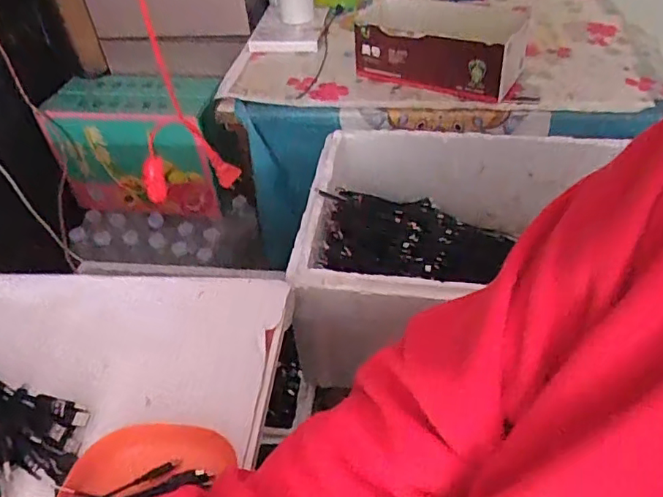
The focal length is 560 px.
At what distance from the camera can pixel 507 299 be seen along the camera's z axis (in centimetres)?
29.2

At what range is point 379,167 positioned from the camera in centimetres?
90.8

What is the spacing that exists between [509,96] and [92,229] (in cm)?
84.8

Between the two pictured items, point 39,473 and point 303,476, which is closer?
point 303,476

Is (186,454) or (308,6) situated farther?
(308,6)

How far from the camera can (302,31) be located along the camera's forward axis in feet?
3.401

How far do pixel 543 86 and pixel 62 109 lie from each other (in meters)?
0.852

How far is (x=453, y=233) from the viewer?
75.4 cm

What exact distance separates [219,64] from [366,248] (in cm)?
54.8

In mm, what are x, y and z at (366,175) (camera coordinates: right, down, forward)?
(59, -121, 917)

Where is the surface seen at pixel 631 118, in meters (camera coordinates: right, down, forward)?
(0.446, -0.194, 0.806)

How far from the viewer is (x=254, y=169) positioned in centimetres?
98.0

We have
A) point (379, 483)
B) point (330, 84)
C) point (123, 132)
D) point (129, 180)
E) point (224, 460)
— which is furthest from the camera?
point (129, 180)

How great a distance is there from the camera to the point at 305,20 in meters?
1.087

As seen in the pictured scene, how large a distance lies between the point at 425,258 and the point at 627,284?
51.0cm

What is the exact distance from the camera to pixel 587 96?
0.881 meters

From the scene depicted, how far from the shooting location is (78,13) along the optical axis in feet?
3.670

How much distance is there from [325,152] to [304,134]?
0.095m

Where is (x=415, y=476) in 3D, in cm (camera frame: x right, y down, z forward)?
(5.0, 13.6, 32.9)

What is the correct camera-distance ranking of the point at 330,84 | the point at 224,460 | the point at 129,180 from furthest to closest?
the point at 129,180, the point at 330,84, the point at 224,460

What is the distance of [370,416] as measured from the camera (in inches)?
14.06

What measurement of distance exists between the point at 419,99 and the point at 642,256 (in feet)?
2.290

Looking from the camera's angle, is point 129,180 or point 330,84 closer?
point 330,84
